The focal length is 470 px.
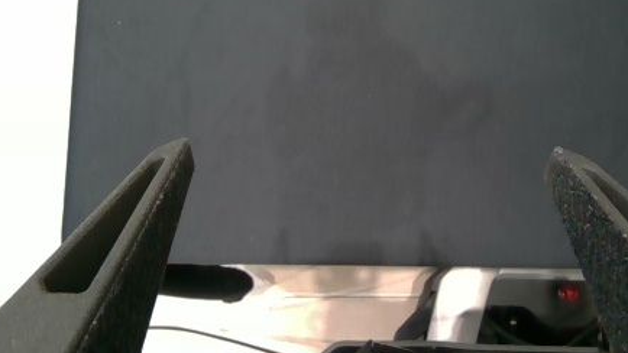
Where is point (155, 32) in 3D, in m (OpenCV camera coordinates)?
(-0.127, -0.116, 0.380)

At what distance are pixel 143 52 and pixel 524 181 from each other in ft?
1.03

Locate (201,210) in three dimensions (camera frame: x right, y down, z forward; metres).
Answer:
(-0.086, 0.026, 0.366)

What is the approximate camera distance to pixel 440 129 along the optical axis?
35.4cm

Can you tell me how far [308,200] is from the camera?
359 millimetres

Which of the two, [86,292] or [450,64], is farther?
[450,64]

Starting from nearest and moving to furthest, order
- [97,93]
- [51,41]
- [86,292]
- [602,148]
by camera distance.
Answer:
[86,292], [602,148], [97,93], [51,41]

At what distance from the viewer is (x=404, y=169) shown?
354mm

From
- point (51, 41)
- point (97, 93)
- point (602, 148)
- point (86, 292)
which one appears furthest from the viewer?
point (51, 41)

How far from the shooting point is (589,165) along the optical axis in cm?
11.0

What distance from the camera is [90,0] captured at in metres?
0.39

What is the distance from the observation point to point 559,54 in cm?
35.0

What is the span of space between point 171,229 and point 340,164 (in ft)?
0.84

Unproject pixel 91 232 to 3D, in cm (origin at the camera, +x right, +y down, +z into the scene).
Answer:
(-4.2, 1.1, 9.0)

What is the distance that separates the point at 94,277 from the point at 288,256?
0.902 ft

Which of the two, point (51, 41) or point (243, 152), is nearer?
point (243, 152)

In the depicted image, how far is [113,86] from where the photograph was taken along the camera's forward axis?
0.38 metres

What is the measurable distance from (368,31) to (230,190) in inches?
6.45

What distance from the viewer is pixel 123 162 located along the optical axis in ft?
1.23

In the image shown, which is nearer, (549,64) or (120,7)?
(549,64)

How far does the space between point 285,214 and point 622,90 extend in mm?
272

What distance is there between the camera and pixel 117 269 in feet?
0.27
